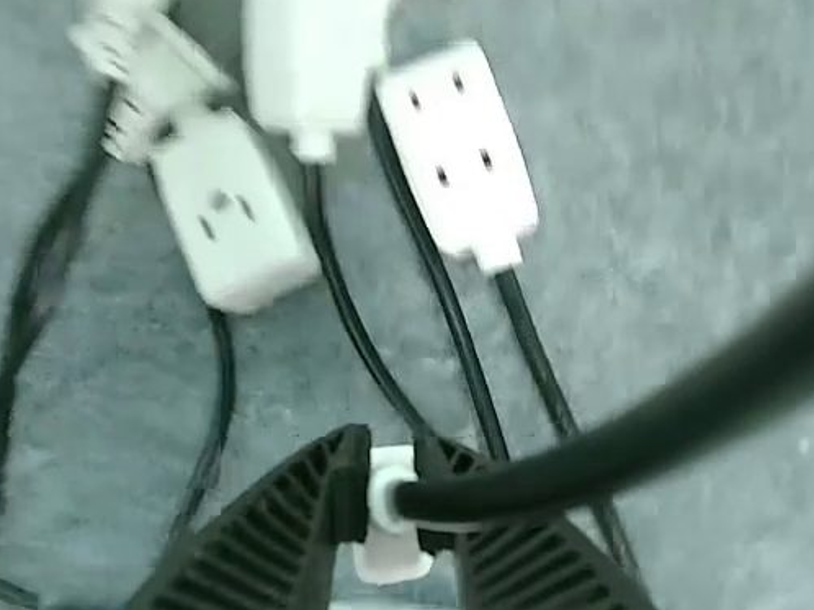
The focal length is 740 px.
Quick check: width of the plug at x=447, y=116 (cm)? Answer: about 3.0cm
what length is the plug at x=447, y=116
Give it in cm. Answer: about 5.8cm
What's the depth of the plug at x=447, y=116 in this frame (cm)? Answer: about 18.9cm
